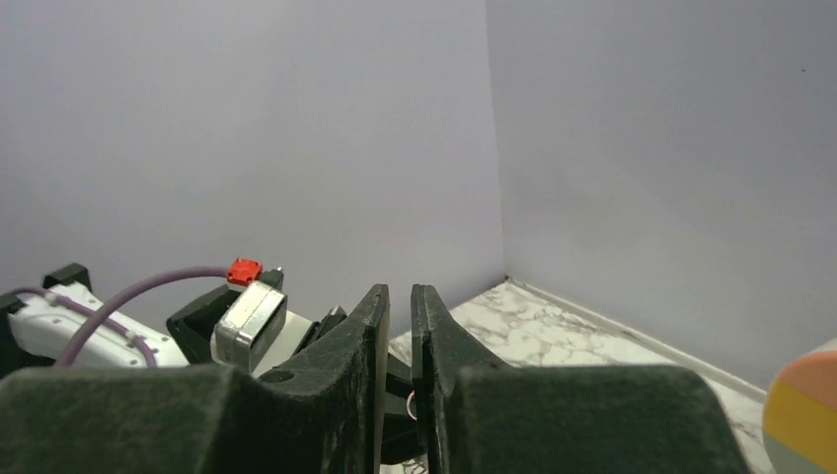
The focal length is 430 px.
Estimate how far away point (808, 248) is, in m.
0.57
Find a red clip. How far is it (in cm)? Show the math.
Pixel: (245, 269)
Endpoints: (227, 273), (260, 273)
Size in pixels = 260 − 227 = 33 px
Real size ≈ 2.2 cm
Depth = focal length × real size / size in pixels = 430 × 2.2 / 33 = 28.7 cm
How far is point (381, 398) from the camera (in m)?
0.12
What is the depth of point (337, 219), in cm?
83.4
